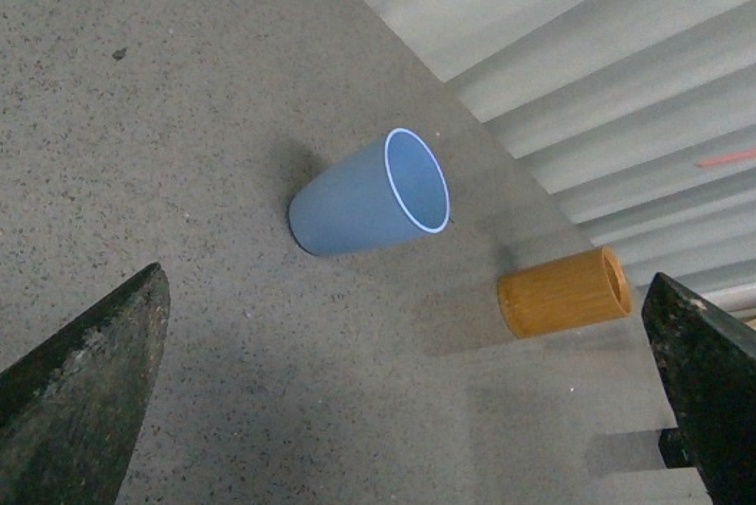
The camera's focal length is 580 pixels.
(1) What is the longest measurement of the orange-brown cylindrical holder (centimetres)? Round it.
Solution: 14 centimeters
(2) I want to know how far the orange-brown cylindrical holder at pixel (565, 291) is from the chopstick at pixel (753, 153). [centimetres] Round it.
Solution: 47 centimeters
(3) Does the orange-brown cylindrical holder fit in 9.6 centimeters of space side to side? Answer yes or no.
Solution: yes
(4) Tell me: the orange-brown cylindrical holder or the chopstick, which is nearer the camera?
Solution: the orange-brown cylindrical holder
